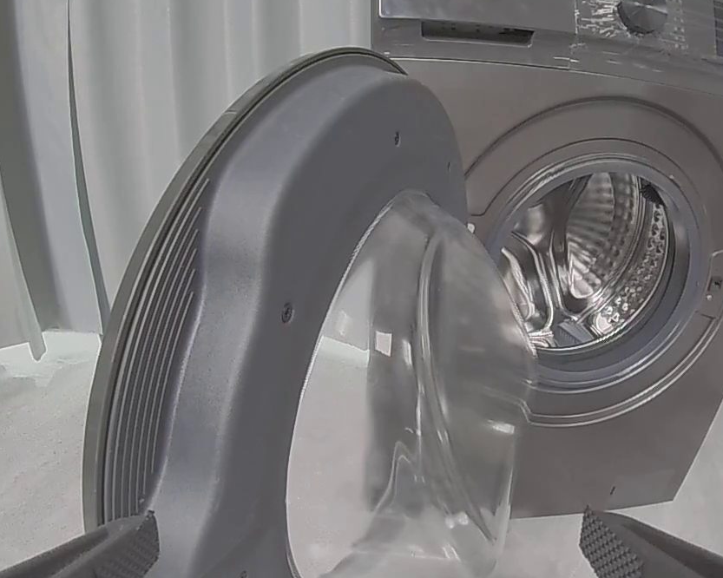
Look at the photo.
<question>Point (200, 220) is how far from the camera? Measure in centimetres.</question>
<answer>16.9</answer>
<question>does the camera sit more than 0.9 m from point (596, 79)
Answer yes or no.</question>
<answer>no</answer>
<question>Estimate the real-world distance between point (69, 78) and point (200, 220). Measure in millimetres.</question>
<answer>1126</answer>
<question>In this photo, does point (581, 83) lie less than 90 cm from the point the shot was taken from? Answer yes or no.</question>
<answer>yes</answer>
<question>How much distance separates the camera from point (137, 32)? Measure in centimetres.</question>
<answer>91.4</answer>
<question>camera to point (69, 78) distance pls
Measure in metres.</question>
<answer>0.935</answer>
